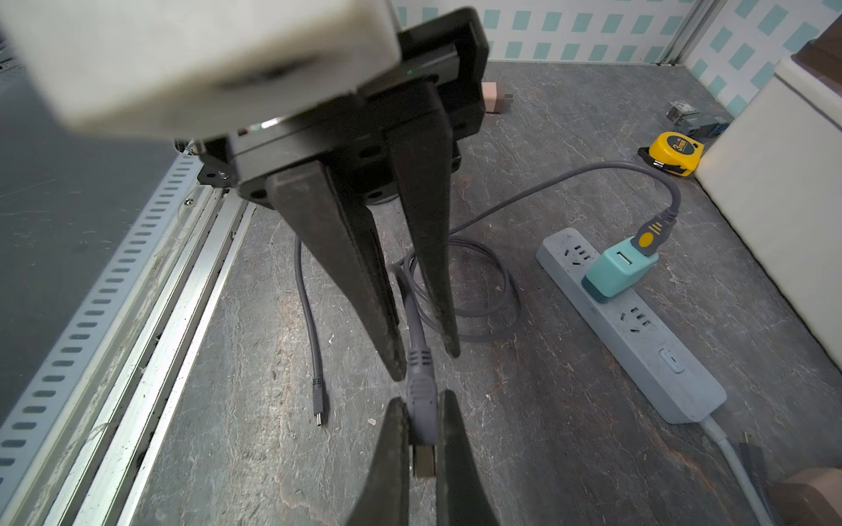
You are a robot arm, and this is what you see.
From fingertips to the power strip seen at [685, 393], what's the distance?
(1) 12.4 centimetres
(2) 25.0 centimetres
2
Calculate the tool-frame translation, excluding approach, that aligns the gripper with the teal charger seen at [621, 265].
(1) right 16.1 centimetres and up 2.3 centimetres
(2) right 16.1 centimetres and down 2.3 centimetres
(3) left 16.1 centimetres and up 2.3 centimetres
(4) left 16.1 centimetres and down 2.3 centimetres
2
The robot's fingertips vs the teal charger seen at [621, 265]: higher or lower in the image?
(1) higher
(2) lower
2
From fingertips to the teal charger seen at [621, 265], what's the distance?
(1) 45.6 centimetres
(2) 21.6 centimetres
2
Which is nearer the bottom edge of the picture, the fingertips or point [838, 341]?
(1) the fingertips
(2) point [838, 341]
1
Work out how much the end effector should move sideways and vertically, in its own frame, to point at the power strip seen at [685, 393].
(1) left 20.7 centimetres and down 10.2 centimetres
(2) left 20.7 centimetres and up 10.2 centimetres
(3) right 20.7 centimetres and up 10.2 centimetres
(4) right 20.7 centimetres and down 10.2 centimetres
4
